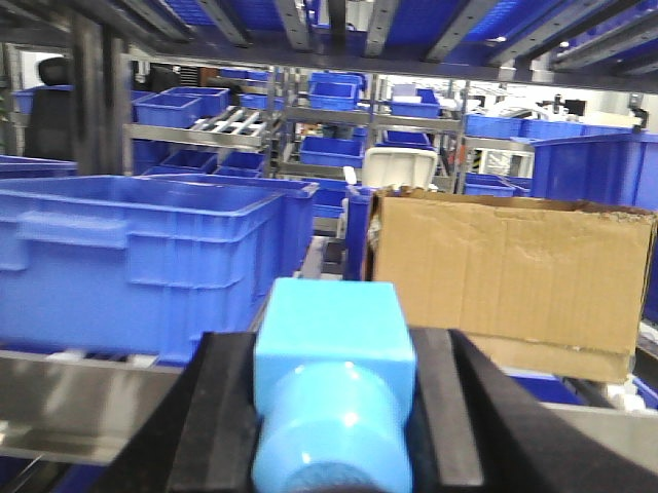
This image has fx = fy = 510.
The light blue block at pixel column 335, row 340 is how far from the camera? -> The light blue block at pixel column 335, row 340 sits about 10 centimetres away.
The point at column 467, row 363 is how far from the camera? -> The point at column 467, row 363 sits about 10 centimetres away.
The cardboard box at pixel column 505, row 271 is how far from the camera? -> The cardboard box at pixel column 505, row 271 sits about 58 centimetres away.
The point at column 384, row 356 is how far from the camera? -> The point at column 384, row 356 sits about 9 centimetres away.
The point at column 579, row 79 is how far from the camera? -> The point at column 579, row 79 sits about 123 centimetres away.
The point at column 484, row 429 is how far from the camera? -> The point at column 484, row 429 sits about 9 centimetres away.
